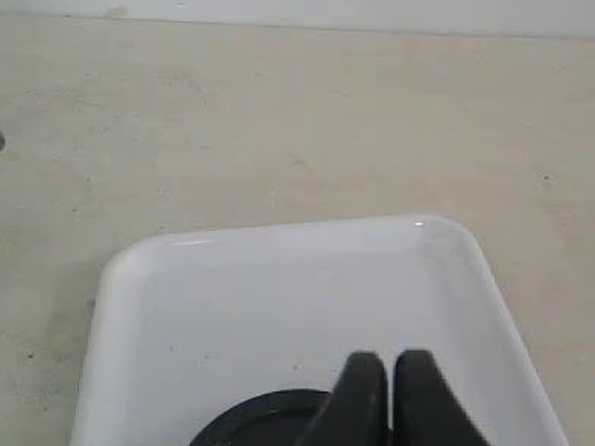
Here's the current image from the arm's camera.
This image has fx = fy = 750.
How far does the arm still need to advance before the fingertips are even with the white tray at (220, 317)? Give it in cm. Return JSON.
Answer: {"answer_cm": 22.2}
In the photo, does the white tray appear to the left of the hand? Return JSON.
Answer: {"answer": true}
